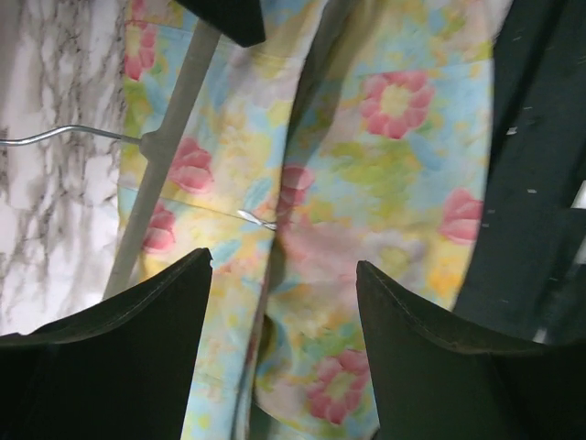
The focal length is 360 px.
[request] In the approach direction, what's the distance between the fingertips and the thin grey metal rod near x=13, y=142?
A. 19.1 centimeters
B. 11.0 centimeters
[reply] A
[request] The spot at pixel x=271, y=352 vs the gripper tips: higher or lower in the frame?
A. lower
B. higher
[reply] A
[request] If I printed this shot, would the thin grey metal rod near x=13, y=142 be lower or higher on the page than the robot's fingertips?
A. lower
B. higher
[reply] B
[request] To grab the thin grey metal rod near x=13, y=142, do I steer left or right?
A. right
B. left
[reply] B
